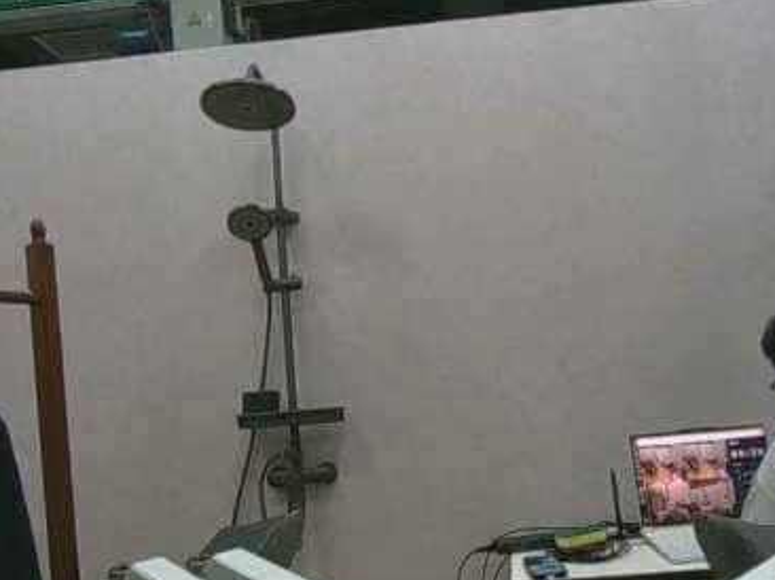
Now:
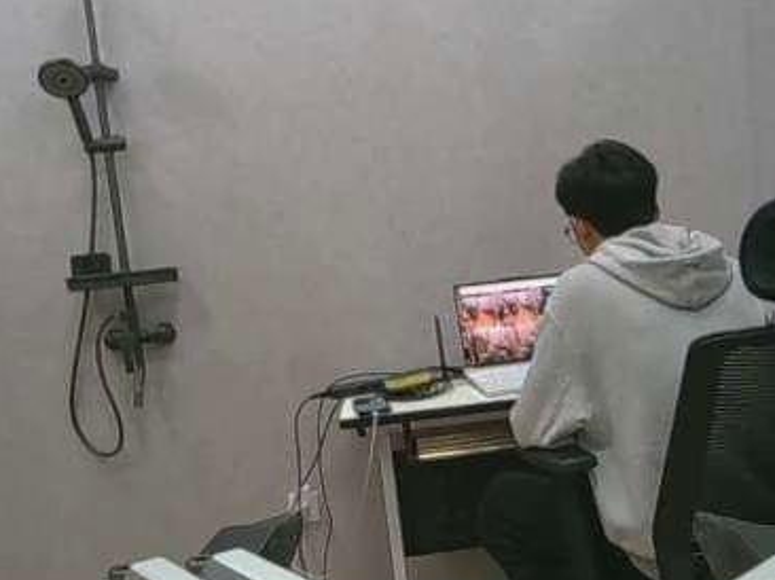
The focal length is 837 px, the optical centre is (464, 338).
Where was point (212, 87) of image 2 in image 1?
[388, 230]
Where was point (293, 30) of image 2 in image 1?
[468, 174]
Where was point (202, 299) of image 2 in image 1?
[366, 440]
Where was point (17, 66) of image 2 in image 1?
[208, 211]
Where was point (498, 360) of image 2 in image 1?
[679, 520]
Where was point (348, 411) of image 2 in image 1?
[520, 573]
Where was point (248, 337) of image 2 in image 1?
[410, 481]
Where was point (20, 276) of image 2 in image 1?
[193, 410]
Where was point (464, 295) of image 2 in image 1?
[641, 446]
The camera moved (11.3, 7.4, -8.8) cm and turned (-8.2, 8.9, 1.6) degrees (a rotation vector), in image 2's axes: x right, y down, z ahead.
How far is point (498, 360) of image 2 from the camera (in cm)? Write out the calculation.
In image 1: (679, 520)
Lens distortion: small
Without the rotation = (679, 520) rotated by (8.2, -8.9, -1.6) degrees = (545, 390)
Disparity in x = 545 - 498 = 47 px
Pixels from centre = 545 - 464 = 81 px
Depth = (focal length * move right - pixels from centre * move ahead) / disparity = (837 * 11.3 - 81 * (-8.8)) / 47 = (9458.1 - (-712.8)) / 47 = 10170.9 / 47 = 216.4 cm
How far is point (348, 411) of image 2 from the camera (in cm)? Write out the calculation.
In image 1: (520, 573)
Lens distortion: small
Without the rotation = (520, 573) rotated by (8.2, -8.9, -1.6) degrees = (394, 448)
Disparity in x = 394 - 348 = 46 px
Pixels from centre = 394 - 464 = -70 px
Depth = (focal length * move right - pixels from centre * move ahead) / disparity = (837 * 11.3 - (-70) * (-8.8)) / 46 = (9458.1 - 616) / 46 = 8842.1 / 46 = 192.2 cm
